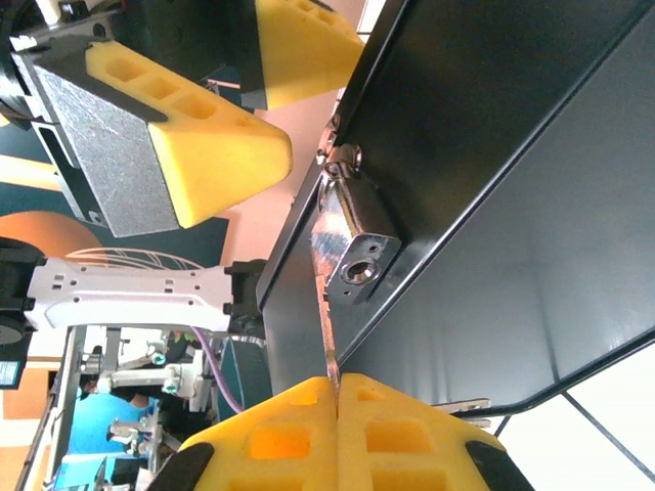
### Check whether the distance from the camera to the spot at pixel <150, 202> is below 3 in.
no

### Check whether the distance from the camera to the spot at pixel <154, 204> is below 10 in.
yes

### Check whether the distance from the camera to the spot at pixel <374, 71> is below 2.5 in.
no

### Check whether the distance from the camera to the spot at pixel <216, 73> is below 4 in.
no

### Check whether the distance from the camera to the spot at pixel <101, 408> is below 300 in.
yes

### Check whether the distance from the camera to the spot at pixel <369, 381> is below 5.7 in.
yes

